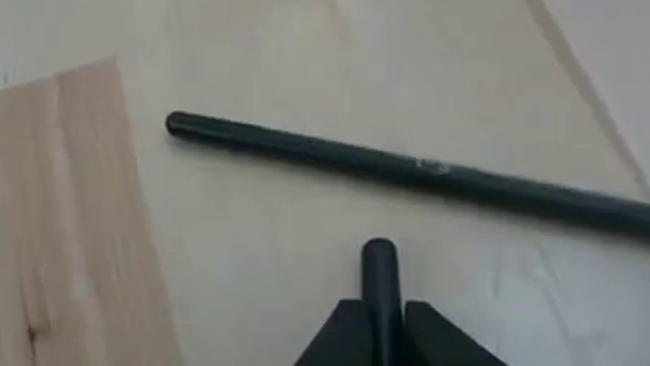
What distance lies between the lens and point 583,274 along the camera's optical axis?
0.374 feet

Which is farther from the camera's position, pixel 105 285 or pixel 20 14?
pixel 20 14

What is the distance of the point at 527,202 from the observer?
0.117 meters

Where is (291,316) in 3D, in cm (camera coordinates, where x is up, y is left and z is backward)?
(-2.5, 0.6, -11.4)

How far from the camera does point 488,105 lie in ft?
0.437

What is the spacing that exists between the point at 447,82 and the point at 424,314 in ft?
0.191

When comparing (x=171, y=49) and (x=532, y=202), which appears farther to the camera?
(x=171, y=49)

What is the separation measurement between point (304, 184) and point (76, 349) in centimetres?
5.3

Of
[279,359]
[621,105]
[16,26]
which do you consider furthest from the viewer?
[16,26]

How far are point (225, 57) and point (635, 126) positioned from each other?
89mm

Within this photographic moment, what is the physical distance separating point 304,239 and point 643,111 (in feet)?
0.246

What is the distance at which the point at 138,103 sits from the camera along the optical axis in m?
0.140

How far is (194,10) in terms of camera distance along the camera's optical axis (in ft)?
0.496

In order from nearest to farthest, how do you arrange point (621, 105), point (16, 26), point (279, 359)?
point (279, 359) → point (621, 105) → point (16, 26)

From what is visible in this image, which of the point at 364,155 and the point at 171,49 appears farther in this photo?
the point at 171,49

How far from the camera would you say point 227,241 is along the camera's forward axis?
12.2cm

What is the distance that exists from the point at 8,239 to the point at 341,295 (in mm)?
69

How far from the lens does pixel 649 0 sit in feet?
0.470

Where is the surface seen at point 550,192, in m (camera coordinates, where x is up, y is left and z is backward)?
(-0.002, -0.042, -0.116)

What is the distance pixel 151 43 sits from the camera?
0.148 metres

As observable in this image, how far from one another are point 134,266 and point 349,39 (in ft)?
0.224

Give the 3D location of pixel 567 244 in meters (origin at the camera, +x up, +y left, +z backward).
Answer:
(-0.012, -0.046, -0.117)

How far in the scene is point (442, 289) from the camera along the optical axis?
11.4cm
